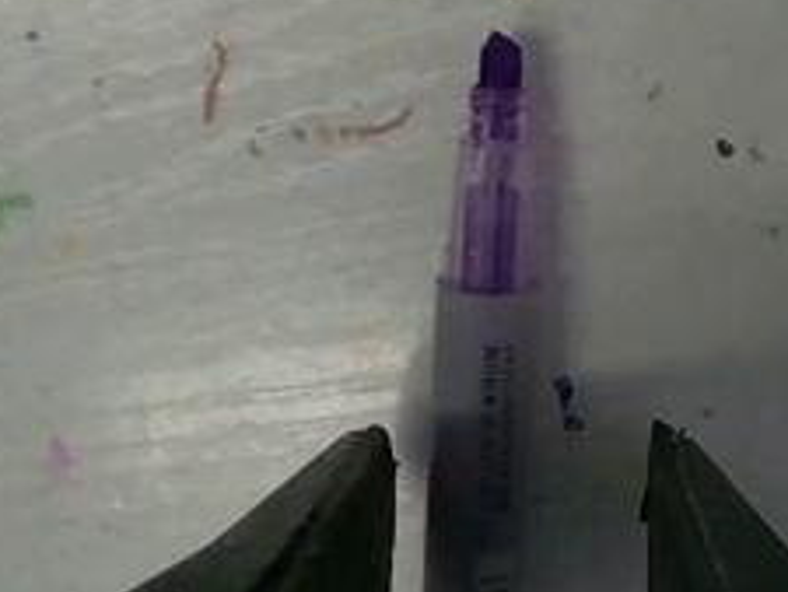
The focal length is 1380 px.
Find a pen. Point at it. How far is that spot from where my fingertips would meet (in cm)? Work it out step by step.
Where the fingertips would meet: at (514, 476), depth ≈ 14.9 cm
Pen: at (485, 296), depth ≈ 14.6 cm
Ahead = object depth - fingertip depth = 14.6 - 14.9 = -0.3 cm
Right of the fingertips ≈ -0.3 cm
Down from the fingertips ≈ -1.9 cm
Distance = √(ahead² + right² + down²) = √((-0.3)² + (-0.3)² + (-1.9)²) = 1.9 cm
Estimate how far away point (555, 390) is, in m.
0.15
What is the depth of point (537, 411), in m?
0.15
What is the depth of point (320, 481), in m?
0.13
